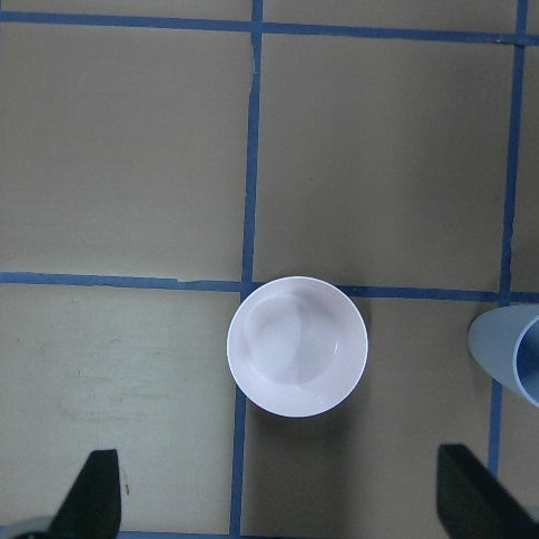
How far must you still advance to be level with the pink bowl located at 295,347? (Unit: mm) 317 mm from the fingertips.
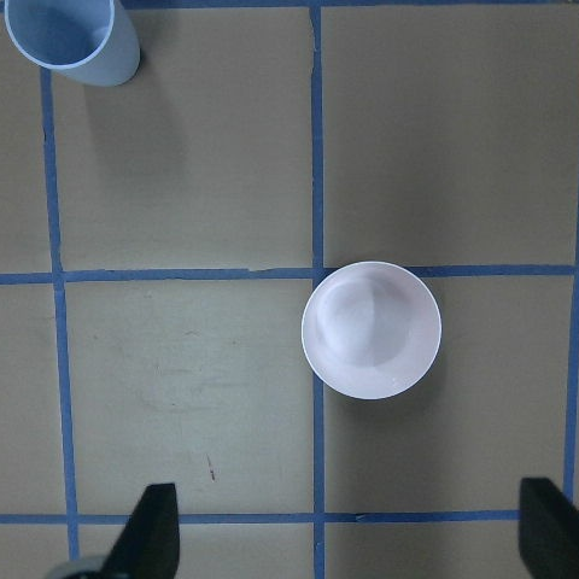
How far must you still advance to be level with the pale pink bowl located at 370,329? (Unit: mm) 357 mm from the fingertips.
